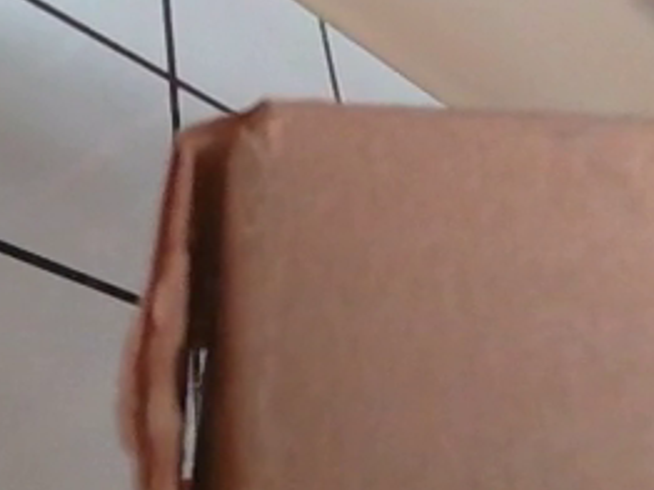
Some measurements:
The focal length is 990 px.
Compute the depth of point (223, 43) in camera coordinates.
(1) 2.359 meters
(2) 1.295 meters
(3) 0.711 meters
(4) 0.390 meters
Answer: (4)
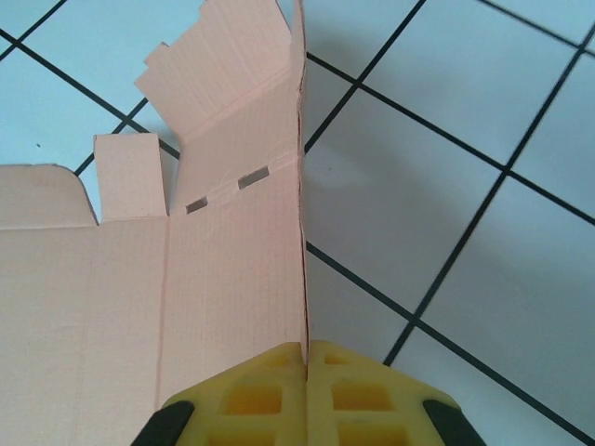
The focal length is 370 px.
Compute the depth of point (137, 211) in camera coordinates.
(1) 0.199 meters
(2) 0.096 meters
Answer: (1)
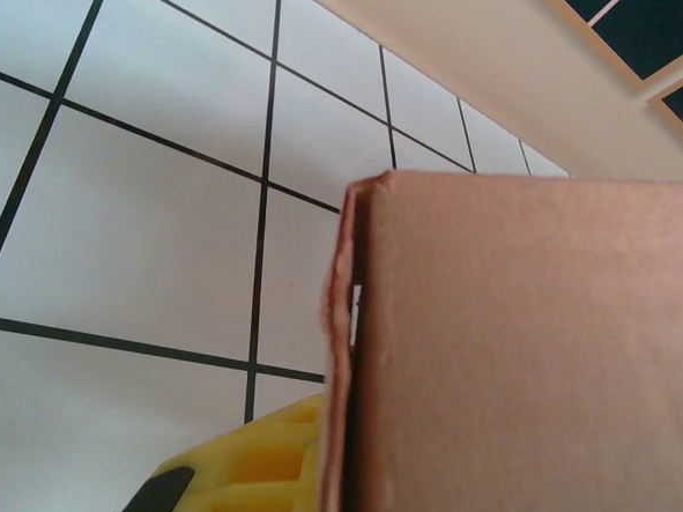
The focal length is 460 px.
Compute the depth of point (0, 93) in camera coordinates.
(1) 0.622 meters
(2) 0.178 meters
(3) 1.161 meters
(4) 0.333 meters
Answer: (2)
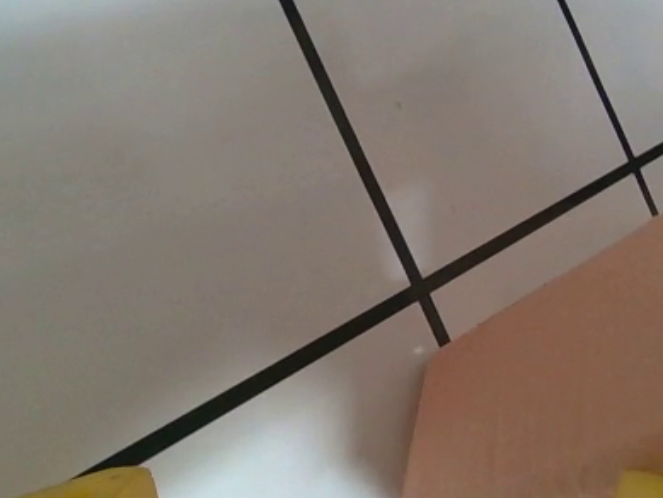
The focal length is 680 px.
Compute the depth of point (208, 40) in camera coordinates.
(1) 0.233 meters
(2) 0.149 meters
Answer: (2)
